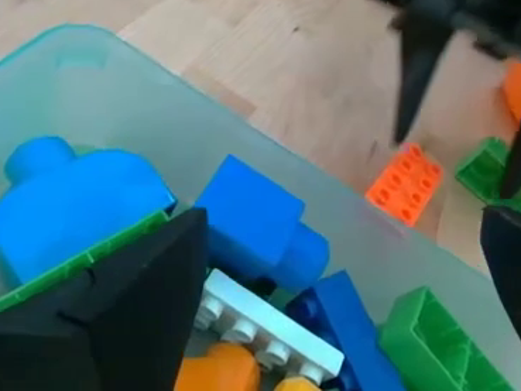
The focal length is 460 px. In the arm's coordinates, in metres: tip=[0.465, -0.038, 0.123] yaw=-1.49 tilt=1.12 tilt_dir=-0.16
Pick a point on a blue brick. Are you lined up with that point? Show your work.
Blue brick: pixel (263, 244)
Spot straight below the gripper: (214, 339)
Error right in the picture ≈ 0.006 m
Error up in the picture ≈ 0.028 m
Picture right, in the arm's axes = (cos(yaw), sin(yaw)) = (cos(-1.49), sin(-1.49)) = (0.081, -0.997)
Picture up, in the arm's axes = (-sin(yaw), cos(yaw)) = (0.997, 0.081)
Move = error right × picture right + error up × picture up = 0.006 × (0.081, -0.997) + 0.028 × (0.997, 0.081) = (0.028, -0.004) m
Goal = tip + move = (0.465, -0.038) + (0.028, -0.004) = (0.493, -0.042) m
Distance to move = √(0.028² + (-0.004)²) = 0.028 m
Lined up (within 0.02 m)? 0.028 ≥ 0.02, so no
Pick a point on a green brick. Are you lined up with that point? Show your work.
Green brick: pixel (480, 170)
Spot straight below the gripper: (214, 339)
Error right in the picture ≈ 0.176 m
Error up in the picture ≈ 0.139 m
Picture right, in the arm's axes = (cos(yaw), sin(yaw)) = (cos(-1.49), sin(-1.49)) = (0.081, -0.997)
Picture up, in the arm's axes = (-sin(yaw), cos(yaw)) = (0.997, 0.081)
Move = error right × picture right + error up × picture up = 0.176 × (0.081, -0.997) + 0.139 × (0.997, 0.081) = (0.153, -0.164) m
Goal = tip + move = (0.465, -0.038) + (0.153, -0.164) = (0.618, -0.202) m
Distance to move = √(0.153² + (-0.164)²) = 0.224 m
Lined up (within 0.02 m)? 0.224 ≥ 0.02, so no
